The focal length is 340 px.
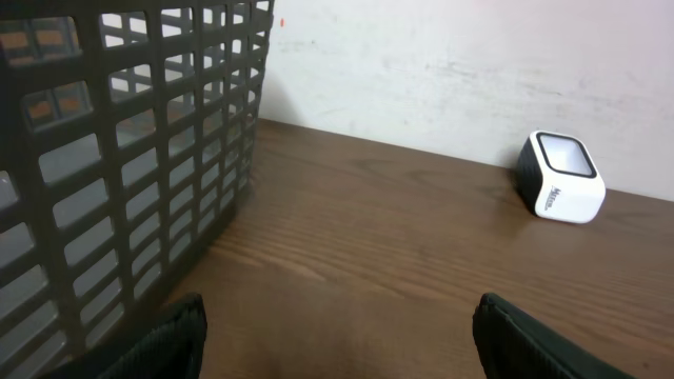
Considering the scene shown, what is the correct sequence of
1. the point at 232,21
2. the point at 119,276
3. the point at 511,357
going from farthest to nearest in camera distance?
the point at 232,21
the point at 119,276
the point at 511,357

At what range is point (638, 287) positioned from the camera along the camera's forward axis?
1.260 feet

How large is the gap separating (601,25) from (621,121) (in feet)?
0.52

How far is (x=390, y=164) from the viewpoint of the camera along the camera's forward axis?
55.4cm

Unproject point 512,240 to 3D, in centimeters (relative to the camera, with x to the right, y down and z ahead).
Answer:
(21.5, 6.4, 42.4)

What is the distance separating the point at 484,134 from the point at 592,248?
0.795ft

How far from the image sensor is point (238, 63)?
0.25m

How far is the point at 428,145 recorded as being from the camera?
0.62 m

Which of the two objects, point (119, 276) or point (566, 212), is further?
point (566, 212)

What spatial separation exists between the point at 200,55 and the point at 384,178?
0.35 meters

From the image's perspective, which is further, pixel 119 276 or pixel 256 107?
pixel 256 107

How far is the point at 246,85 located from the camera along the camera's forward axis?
0.927 feet

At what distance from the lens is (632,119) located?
1.777 ft

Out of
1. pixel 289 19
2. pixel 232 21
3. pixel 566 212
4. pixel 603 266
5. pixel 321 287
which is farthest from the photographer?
pixel 289 19

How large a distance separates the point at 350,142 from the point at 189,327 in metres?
0.54

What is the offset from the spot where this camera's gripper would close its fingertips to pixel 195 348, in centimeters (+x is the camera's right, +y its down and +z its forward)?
(-3.7, 0.8, -0.6)

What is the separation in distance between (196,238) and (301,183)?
0.632 ft

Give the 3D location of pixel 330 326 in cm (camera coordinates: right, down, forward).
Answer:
(-0.8, 11.4, 28.2)

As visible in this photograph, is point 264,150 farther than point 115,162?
Yes

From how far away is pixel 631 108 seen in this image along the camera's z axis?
534 mm

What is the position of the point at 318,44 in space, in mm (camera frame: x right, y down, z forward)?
(-35, -237, 558)

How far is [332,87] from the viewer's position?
59.0 cm

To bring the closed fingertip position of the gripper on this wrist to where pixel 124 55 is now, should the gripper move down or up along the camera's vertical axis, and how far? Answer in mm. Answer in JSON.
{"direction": "up", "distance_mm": 90}

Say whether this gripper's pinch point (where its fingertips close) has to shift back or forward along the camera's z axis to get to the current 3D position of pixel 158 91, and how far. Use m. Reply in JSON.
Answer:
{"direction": "forward", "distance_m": 0.077}

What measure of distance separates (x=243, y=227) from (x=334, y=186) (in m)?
0.15

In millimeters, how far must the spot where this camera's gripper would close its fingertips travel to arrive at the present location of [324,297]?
221

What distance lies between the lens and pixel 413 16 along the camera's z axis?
0.52 m
